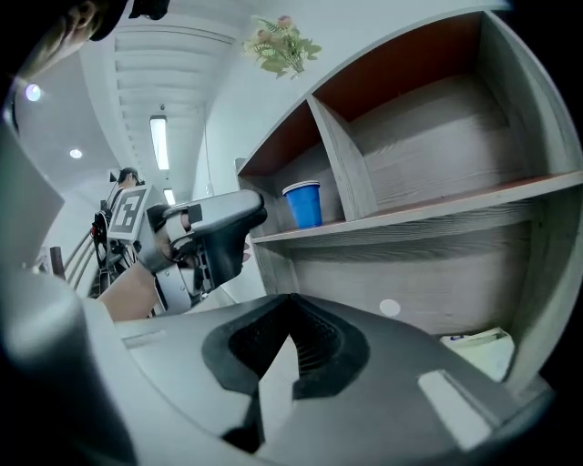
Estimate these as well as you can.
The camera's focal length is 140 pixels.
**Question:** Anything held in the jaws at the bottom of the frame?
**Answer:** No, nothing visible

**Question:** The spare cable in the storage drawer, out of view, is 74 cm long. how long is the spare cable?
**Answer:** 74 cm

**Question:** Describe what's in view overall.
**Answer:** A wrist or gripper camera looks past dark jaws toward a shelving unit with a blue cup on its upper shelf and a pale object in the lower compartment. Another gripper-like device is visible on the left, with ceiling lights behind it. A flower decoration is on the white wall above the shelf.

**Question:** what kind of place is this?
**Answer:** It's an indoor room with white walls, ceiling lights and a grey wood-grain shelving unit.

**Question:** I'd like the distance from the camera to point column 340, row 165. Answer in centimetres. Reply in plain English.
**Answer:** Approximately 16.5 cm.

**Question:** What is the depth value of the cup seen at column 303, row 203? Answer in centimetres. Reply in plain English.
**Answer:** Its depth is about 24.3 cm.

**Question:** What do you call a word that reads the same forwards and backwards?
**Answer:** It's called a palindrome.

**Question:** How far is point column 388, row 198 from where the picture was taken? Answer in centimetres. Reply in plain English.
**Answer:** That's 23.0 cm.

